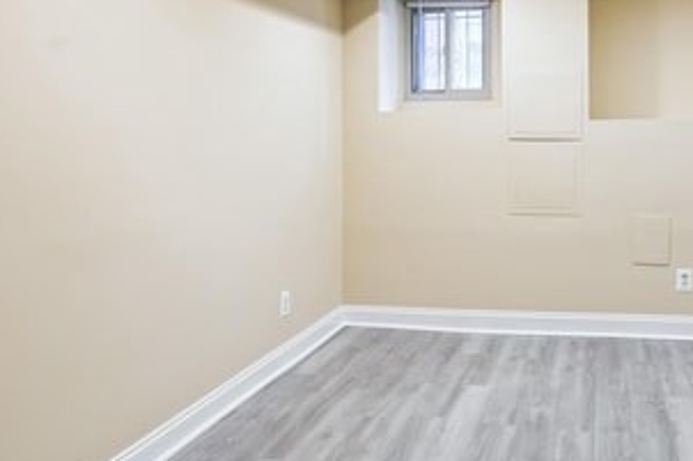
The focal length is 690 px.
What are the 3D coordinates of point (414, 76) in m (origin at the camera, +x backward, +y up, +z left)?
(-4.82, 1.10, -0.49)

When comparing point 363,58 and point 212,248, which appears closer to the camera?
point 212,248

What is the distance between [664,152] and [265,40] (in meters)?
2.47

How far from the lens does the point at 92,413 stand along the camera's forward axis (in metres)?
2.59

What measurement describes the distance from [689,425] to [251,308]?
6.87 feet

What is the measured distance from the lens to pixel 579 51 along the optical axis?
4.04 meters

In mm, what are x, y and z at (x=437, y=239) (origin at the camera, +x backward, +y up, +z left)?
(-4513, -53, -610)

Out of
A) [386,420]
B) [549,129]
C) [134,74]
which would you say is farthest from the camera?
[549,129]

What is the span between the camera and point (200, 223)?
122 inches

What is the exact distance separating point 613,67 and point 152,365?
11.3 feet

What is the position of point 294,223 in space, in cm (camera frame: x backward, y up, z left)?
(-400, 5, 27)

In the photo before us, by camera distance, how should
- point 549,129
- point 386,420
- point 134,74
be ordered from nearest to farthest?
1. point 134,74
2. point 386,420
3. point 549,129

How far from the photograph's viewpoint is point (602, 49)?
4494 millimetres

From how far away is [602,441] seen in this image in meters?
2.78

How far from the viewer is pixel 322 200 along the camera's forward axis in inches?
172

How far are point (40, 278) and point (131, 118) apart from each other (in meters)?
0.66

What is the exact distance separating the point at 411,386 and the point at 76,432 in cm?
159

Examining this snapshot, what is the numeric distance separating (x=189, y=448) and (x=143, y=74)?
1.50 meters

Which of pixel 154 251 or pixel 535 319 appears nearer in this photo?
pixel 154 251

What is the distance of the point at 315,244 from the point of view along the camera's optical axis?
169 inches

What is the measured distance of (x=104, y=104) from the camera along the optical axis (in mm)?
2527

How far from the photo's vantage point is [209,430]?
125 inches
